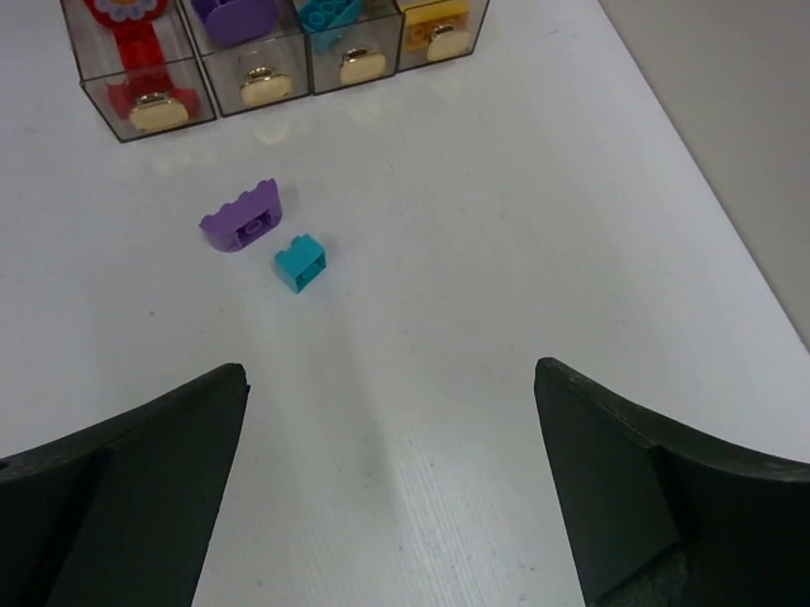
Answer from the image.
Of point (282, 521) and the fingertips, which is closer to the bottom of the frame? point (282, 521)
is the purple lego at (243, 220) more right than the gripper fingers no
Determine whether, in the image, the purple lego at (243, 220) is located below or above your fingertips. above
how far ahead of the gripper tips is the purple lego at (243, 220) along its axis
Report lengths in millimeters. 194 millimeters
